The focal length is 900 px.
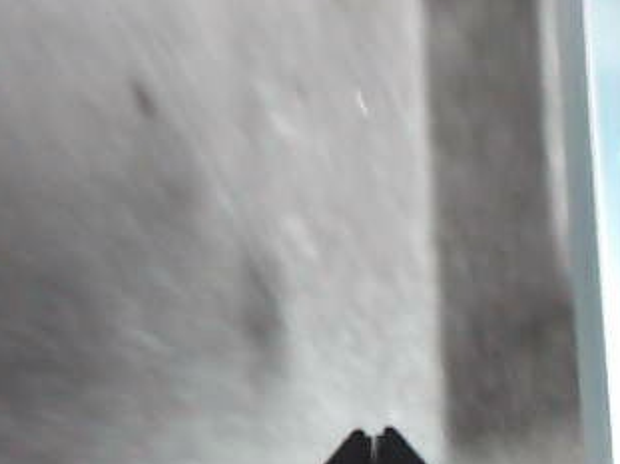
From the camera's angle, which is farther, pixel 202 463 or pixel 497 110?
pixel 497 110

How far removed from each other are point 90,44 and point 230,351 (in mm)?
52

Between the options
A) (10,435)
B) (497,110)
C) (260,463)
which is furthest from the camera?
(497,110)

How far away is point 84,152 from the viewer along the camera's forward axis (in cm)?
13.6

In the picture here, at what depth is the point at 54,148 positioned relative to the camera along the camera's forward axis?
0.134 metres

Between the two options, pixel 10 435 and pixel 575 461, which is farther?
pixel 575 461

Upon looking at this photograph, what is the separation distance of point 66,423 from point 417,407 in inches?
2.56

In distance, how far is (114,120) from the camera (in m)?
0.139

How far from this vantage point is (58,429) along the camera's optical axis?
0.132m

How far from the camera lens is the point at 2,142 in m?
0.130

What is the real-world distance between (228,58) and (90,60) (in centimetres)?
2.3

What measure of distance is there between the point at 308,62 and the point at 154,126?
3.1cm

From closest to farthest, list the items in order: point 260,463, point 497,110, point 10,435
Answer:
point 10,435 → point 260,463 → point 497,110

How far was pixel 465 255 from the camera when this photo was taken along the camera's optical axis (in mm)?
175

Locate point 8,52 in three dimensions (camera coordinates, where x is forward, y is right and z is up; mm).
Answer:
(131, -42, 25)

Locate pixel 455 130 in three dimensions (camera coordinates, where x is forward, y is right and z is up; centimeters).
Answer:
(17.5, 2.8, 2.0)

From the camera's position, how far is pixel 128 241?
13.9 centimetres

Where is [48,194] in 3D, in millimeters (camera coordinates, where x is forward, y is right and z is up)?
(133, -37, 5)

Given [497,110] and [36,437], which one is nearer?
[36,437]

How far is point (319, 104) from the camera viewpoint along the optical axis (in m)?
0.159

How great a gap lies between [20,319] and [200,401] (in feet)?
0.100

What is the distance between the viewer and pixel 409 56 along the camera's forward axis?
17.0 centimetres

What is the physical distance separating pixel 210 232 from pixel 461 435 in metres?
0.066
